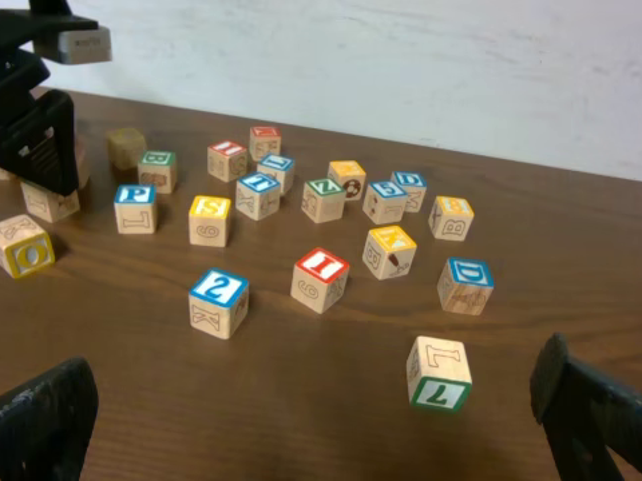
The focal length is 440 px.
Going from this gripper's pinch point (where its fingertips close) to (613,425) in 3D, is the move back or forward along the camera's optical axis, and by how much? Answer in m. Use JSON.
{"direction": "back", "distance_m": 0.022}

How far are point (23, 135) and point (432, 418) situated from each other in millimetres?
313

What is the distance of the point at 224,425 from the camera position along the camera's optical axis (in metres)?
0.239

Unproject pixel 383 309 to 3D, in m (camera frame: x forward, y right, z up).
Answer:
(0.331, 0.047, -0.052)

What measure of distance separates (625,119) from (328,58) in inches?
15.44

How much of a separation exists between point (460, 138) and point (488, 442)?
0.437 metres

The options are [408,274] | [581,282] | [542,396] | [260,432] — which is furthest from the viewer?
[581,282]

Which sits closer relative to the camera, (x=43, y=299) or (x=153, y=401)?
(x=153, y=401)

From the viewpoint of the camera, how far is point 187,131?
21.14 inches

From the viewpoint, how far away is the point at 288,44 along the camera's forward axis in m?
0.538

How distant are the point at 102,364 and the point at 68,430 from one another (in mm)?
198

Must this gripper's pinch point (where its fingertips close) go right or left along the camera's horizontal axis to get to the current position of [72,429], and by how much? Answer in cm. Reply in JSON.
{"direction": "left", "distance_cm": 4.6}

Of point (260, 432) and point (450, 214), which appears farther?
point (450, 214)

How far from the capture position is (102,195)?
1.307 feet

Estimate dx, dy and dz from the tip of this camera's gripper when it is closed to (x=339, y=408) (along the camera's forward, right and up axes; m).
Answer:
(0.164, 0.013, -0.065)

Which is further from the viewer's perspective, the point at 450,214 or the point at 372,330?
the point at 450,214

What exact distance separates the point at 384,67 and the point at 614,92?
0.290 m

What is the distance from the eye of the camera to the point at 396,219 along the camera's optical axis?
42.9 centimetres

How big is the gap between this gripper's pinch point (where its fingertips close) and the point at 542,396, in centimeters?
5.0

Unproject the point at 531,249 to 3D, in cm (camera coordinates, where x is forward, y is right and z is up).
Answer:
(43.0, 20.7, -0.8)

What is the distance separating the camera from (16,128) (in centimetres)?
26.9

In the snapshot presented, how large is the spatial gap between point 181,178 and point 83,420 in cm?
38.1

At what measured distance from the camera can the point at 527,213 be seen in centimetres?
48.8

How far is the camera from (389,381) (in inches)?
10.98

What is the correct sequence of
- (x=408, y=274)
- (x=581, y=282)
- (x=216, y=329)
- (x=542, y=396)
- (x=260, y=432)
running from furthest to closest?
(x=581, y=282)
(x=408, y=274)
(x=216, y=329)
(x=260, y=432)
(x=542, y=396)

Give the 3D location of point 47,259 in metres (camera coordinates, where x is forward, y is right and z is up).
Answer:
(0.311, -0.201, -0.014)

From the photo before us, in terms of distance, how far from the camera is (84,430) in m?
0.088
